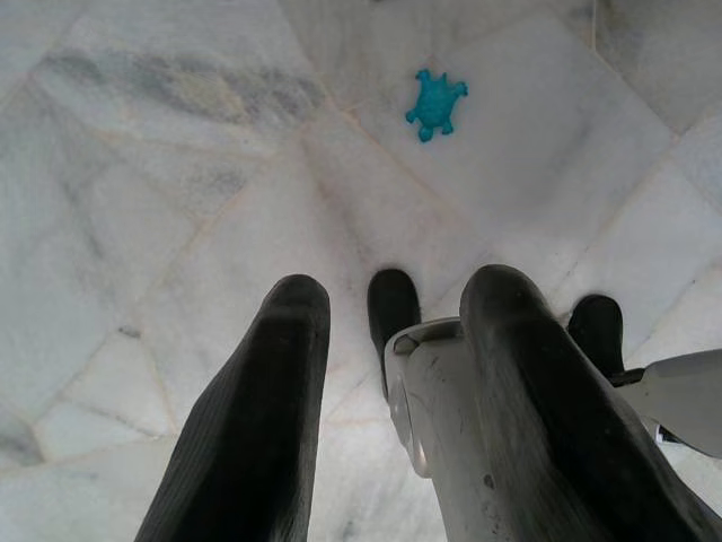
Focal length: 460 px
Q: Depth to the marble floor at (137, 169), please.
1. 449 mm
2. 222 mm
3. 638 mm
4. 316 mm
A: 3.
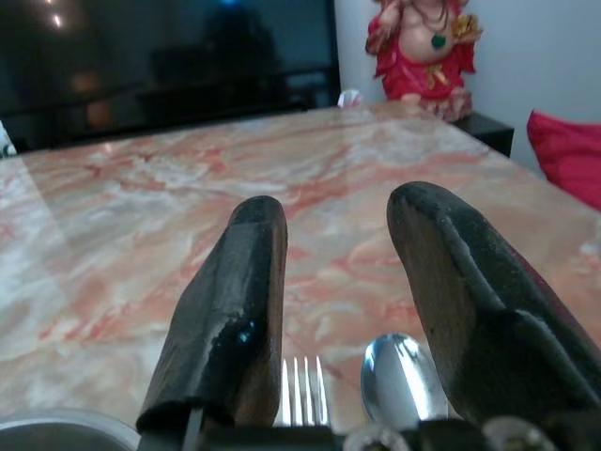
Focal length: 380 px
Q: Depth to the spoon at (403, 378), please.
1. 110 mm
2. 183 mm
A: 2.
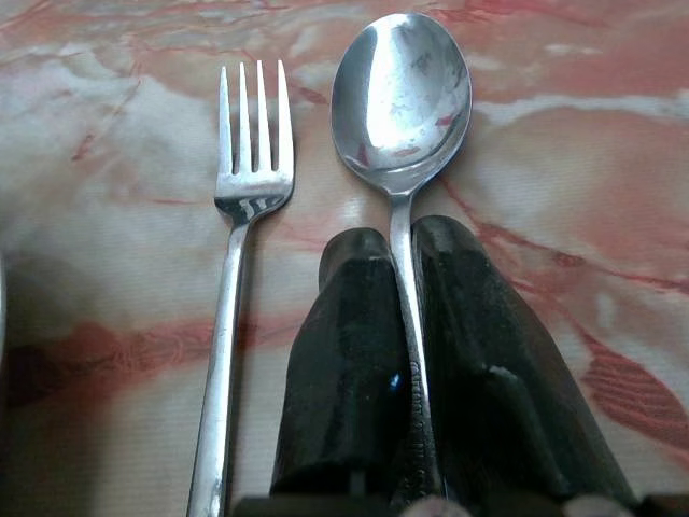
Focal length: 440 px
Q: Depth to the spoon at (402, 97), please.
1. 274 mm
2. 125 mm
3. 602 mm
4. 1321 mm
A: 2.
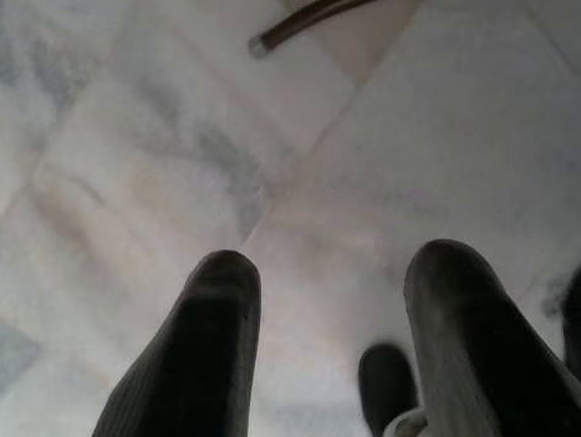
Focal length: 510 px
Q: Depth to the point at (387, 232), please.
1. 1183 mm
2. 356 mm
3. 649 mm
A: 3.
